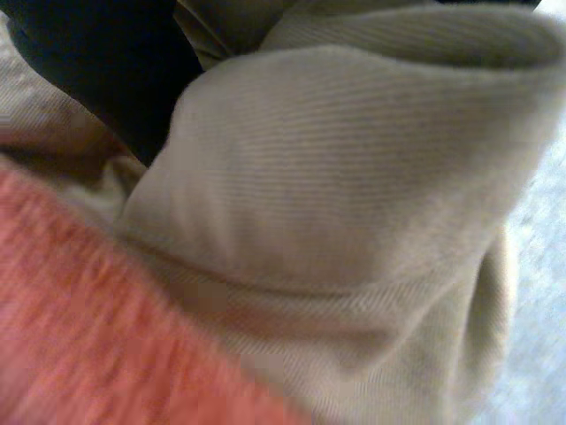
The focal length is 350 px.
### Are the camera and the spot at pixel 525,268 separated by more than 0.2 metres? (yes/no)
Yes.

